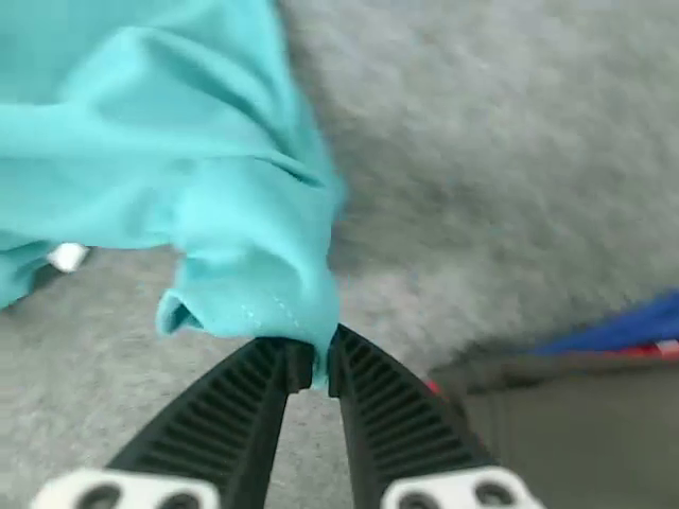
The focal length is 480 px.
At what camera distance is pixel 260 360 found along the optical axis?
115mm

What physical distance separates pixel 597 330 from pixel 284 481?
0.192 m

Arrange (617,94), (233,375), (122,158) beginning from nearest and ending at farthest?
(233,375) → (122,158) → (617,94)

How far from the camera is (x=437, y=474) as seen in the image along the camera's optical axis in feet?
0.256

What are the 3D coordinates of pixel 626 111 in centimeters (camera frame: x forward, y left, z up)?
(24.3, -14.6, 7.0)

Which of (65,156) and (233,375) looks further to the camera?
(65,156)

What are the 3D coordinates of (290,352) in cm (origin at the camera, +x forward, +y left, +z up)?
(12.0, 1.1, -2.6)

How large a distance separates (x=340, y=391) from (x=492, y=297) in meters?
0.166

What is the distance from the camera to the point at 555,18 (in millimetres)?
231

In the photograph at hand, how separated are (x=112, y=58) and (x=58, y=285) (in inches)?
4.60

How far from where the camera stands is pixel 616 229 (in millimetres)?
257

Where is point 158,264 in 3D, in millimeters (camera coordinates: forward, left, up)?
(241, 88, -7)

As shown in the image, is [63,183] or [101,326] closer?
[63,183]

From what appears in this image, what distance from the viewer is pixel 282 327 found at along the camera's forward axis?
12.7cm

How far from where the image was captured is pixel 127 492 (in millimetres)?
69

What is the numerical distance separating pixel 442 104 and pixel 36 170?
18.1 centimetres

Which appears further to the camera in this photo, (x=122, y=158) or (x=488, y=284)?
(x=488, y=284)

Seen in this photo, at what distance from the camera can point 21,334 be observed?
244 mm

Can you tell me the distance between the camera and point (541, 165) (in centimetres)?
24.6

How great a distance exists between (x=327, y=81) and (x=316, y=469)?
0.209m

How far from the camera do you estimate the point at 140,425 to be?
259 mm

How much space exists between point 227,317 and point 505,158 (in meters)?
0.174

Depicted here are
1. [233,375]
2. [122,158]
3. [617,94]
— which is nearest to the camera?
[233,375]
